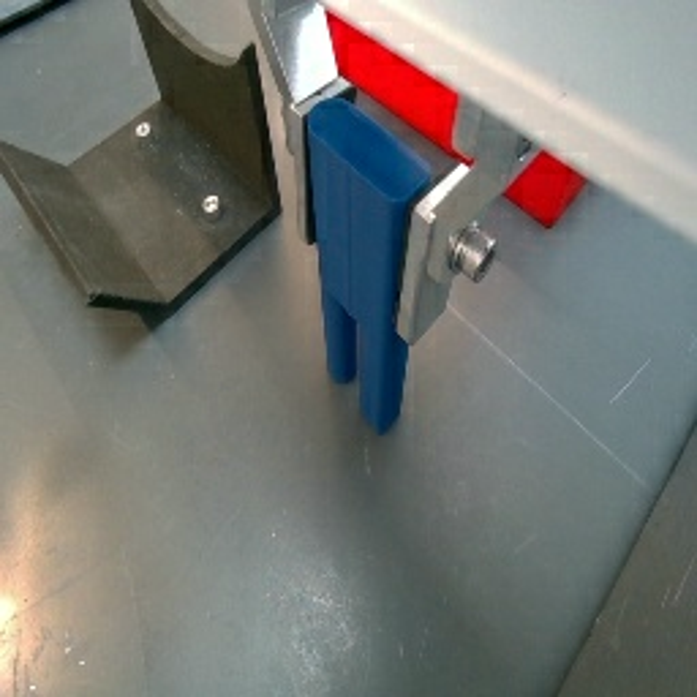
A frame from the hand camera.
Of the spot at (608, 622) and the spot at (110, 398), which sits deeper in the scene?
=> the spot at (110, 398)
Of the spot at (58, 175) and the spot at (556, 401), which sits deeper in the scene?
=> the spot at (58, 175)
Of the spot at (208, 328) and the spot at (499, 524), which sits deeper in the scene?
=> the spot at (208, 328)
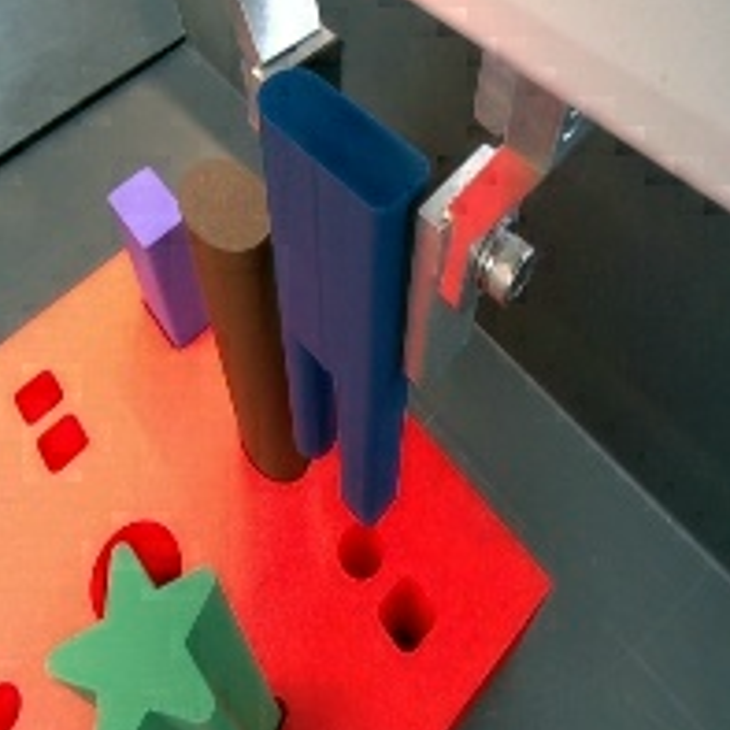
Of the spot at (561, 224) and the spot at (264, 468), which sits deeper in the scene?
=> the spot at (561, 224)
Of the spot at (124, 439) and the spot at (357, 90), which sits deeper in the scene?
=> the spot at (357, 90)
Of the spot at (12, 216) and the spot at (487, 683), which sits deeper in the scene?
=> the spot at (12, 216)
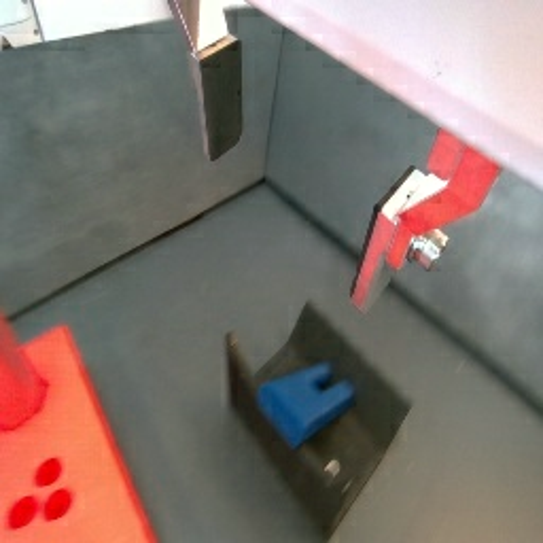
Of the spot at (493, 92) and the spot at (100, 85), which sits deeper in the scene?
=> the spot at (100, 85)
Of the spot at (191, 219) and the spot at (497, 194), which sits deeper in the scene?
=> the spot at (191, 219)
Of the spot at (291, 346) and the spot at (121, 433), which sits deeper in the scene?
=> the spot at (291, 346)
